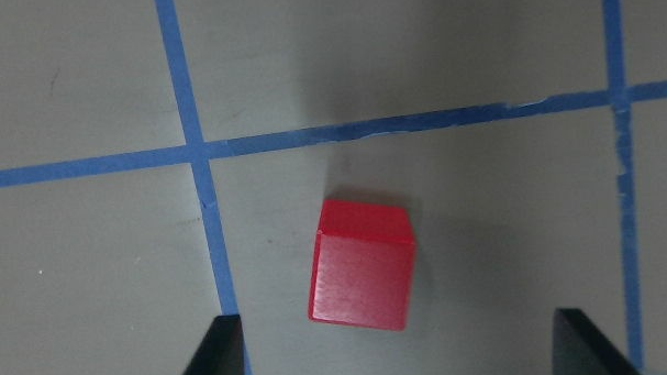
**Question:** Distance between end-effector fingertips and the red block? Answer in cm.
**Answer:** 8.4 centimetres

